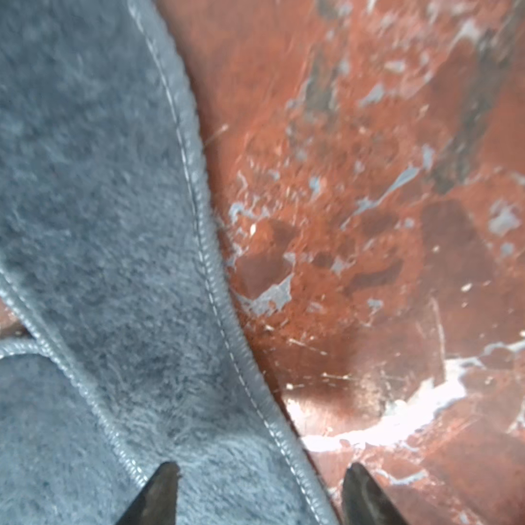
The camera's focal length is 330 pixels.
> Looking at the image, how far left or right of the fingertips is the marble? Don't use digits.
right: five centimetres
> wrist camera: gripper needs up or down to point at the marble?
up
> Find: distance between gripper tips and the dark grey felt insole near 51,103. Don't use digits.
twelve centimetres
